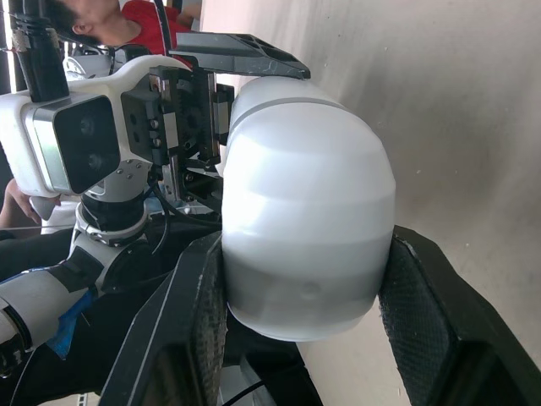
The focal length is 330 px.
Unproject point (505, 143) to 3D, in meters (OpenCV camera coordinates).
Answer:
(0.077, -0.020, 0.108)

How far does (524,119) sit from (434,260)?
0.067 meters

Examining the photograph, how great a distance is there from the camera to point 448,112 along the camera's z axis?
12.6 centimetres

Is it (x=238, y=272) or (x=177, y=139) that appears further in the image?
(x=177, y=139)

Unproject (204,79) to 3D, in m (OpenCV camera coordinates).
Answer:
(-0.035, -0.065, 0.172)

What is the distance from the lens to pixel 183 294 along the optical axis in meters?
0.065

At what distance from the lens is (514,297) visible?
104 millimetres

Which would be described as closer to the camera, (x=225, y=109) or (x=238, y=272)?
(x=238, y=272)

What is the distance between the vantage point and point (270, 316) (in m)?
0.080

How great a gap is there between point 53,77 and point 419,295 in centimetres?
15.5

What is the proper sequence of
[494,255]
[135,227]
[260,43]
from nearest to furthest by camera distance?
[494,255], [260,43], [135,227]

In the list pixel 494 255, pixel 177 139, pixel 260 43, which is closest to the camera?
pixel 494 255

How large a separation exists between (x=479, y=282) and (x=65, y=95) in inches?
7.10

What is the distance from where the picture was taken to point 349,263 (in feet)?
0.241

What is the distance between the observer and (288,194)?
2.80 inches

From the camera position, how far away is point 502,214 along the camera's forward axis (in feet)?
0.353

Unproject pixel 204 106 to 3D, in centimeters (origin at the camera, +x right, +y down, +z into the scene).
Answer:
(-3.7, -5.4, 18.2)

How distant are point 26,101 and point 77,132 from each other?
20 mm

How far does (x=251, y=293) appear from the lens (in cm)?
8.0

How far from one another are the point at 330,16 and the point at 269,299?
0.198 meters

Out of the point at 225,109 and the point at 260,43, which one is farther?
the point at 225,109

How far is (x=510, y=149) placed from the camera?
0.348 feet
